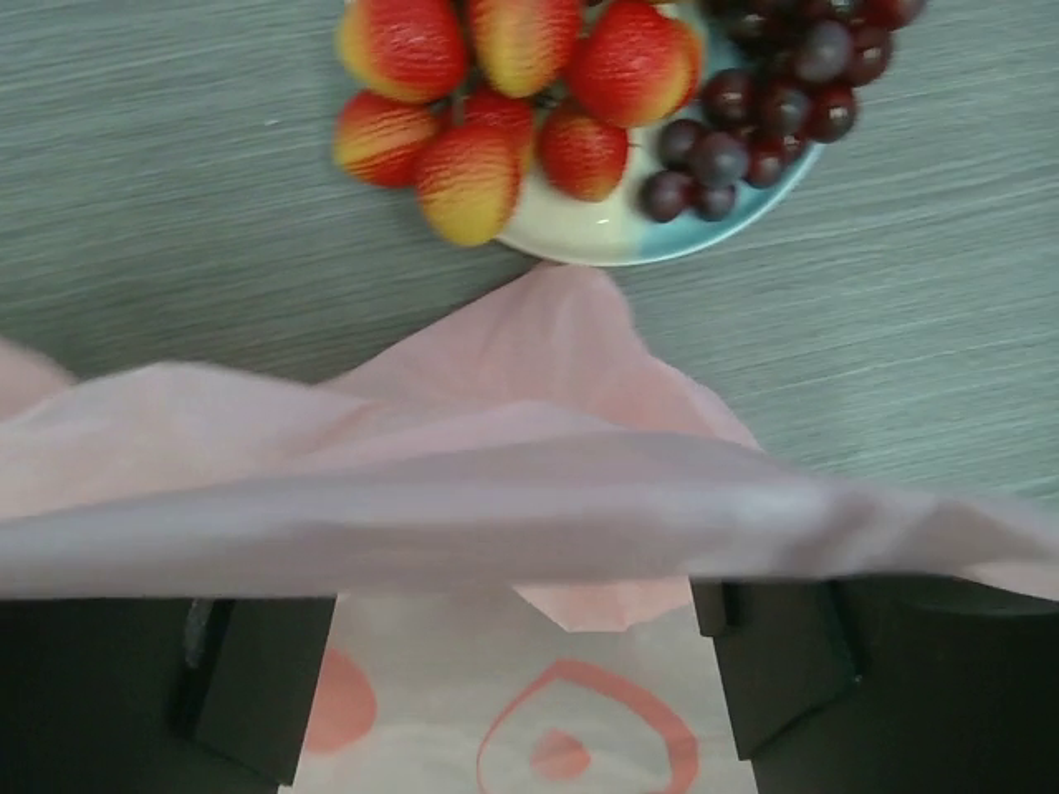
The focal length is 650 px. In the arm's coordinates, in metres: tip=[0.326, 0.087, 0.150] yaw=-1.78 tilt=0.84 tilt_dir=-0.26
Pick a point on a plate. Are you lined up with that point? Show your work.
Plate: pixel (553, 227)
Going straight down, the gripper lands at: (507, 425)
Gap right in the picture: about 0.018 m
Gap up in the picture: about 0.084 m
Picture right, in the arm's axes = (cos(yaw), sin(yaw)) = (cos(-1.78), sin(-1.78)) = (-0.208, -0.978)
Picture up, in the arm's axes = (-sin(yaw), cos(yaw)) = (0.978, -0.208)
Move = gap right * picture right + gap up * picture up = 0.018 * (-0.208, -0.978) + 0.084 * (0.978, -0.208) = (0.078, -0.035) m
New position = tip + move = (0.326, 0.087) + (0.078, -0.035) = (0.404, 0.052) m
Length of the move = sqrt(0.078^2 + (-0.035)^2) = 0.085 m
Lined up (within 0.02 m)? 0.085 >= 0.02, so no
